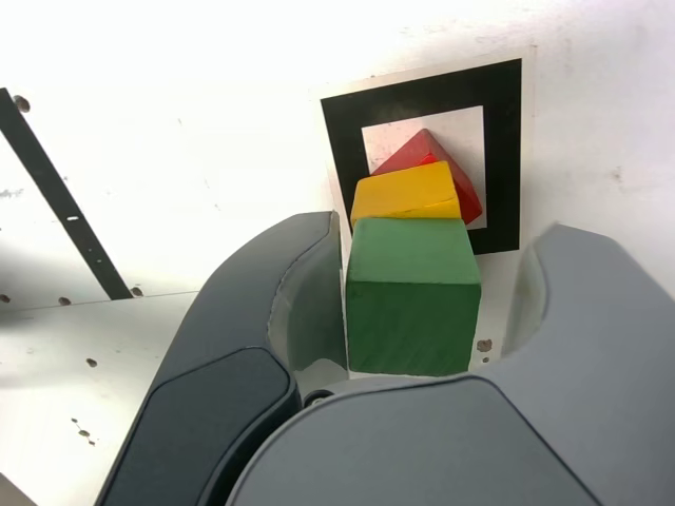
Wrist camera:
**Question:** Is the yellow cube at (406, 195) more remote from the camera than the point at (171, 172)? Reply YES or NO.
**Answer:** NO.

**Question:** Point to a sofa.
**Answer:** No sofa in view.

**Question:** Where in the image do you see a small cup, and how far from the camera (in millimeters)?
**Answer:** Not visible.

**Question:** Depth reading at the red cube at (426, 159) (millimeters)?
**Answer:** Approx. 183 mm.

**Question:** What's the distance to the point at (362, 172) from the camera position (millimeters)?
**Answer:** Approx. 229 mm.

**Question:** How far from the camera would you say the point at (230, 156) is (millimeters)?
**Answer:** Approx. 233 mm.

